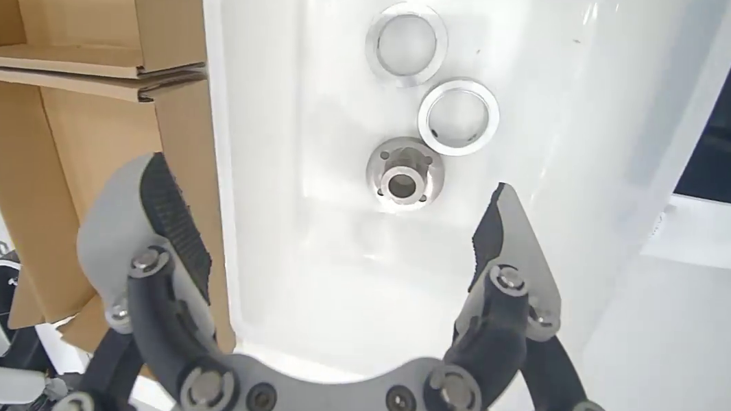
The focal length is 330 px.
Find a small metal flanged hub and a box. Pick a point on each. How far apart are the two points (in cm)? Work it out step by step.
Small metal flanged hub: pixel (404, 173), depth: about 22.0 cm
Box: pixel (62, 0), depth: about 26.8 cm
Gap across the image: about 31.7 cm
Depth gap = 26.8 - 22.0 = 4.8 cm
Total distance = sqrt(gap across the image^2 + depth gap^2) = sqrt(31.7^2 + 4.8^2) = 32.1 cm
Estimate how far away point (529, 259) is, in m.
0.090
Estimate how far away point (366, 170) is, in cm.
24.9
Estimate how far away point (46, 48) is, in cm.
26.8
